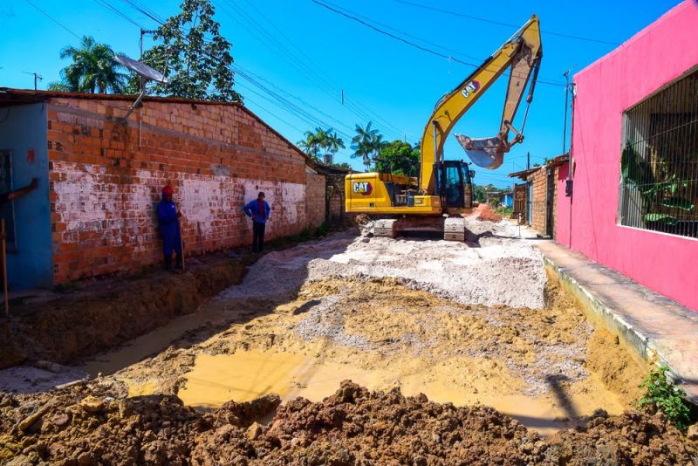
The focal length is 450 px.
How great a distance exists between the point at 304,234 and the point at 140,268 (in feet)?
26.1

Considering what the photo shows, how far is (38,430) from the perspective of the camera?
10.3 feet

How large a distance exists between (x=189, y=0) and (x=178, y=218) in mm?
14766

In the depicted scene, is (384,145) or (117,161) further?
(384,145)

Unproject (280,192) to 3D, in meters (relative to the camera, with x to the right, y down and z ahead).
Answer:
(-2.18, -1.29, 14.18)

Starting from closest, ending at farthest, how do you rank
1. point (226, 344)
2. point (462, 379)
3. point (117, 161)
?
point (462, 379), point (226, 344), point (117, 161)

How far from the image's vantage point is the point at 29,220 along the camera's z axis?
659cm

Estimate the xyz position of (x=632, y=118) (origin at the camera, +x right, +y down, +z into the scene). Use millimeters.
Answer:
(4274, -1727, 6719)

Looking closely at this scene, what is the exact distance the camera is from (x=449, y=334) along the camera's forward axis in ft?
19.5

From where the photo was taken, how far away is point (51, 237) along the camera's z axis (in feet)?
21.3

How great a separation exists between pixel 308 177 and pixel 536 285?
10.5m

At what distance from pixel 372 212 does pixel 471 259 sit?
15.5ft

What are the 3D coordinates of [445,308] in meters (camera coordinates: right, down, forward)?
(1.54, 1.21, 7.14)

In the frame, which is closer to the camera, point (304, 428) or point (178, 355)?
point (304, 428)

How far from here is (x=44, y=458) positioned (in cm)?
285

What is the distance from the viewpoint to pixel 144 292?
7.03 m

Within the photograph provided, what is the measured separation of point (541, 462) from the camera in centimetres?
272

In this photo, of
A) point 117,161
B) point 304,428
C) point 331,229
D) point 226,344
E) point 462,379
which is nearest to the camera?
point 304,428

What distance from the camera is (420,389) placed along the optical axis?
451 centimetres

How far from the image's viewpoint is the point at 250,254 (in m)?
11.1

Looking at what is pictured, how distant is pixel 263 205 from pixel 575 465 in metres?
9.52

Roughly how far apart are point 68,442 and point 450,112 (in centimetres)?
1289

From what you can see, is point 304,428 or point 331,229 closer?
point 304,428
